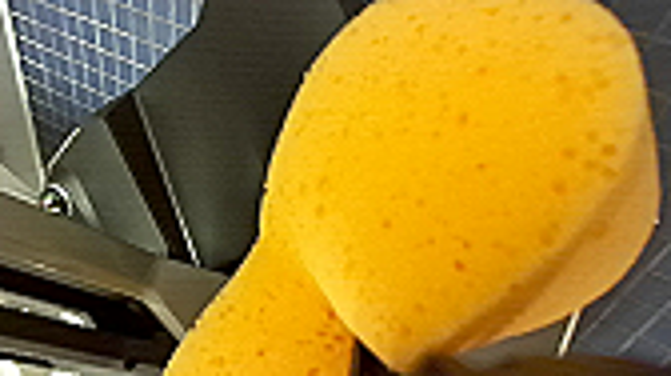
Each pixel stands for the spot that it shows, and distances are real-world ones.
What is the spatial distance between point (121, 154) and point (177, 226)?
4.09 inches

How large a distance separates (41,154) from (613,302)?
4.565ft

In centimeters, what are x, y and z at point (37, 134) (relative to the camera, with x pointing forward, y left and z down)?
(99.1, 82.4, -16.3)

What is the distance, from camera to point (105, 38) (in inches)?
28.36

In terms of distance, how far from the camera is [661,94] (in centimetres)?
40.6

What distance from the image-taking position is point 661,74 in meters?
0.399

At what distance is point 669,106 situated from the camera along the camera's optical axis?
40.8 centimetres

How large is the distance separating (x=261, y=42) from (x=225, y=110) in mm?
104

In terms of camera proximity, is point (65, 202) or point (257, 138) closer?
point (257, 138)

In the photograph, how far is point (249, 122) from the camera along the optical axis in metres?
0.287

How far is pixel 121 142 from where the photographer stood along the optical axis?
1.324ft

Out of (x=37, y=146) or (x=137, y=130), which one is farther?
(x=37, y=146)

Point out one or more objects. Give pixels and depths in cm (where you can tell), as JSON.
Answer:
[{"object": "floor", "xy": [101, 62], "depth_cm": 75.5}, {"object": "sponge", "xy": [449, 170]}]

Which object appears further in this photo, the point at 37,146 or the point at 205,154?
the point at 37,146

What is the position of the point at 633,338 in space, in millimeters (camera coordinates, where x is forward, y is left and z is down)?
(510, -453, 216)

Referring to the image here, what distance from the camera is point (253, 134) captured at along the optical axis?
28.9cm

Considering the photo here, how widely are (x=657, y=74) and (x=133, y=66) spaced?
2.788ft

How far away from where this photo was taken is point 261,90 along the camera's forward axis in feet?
0.888
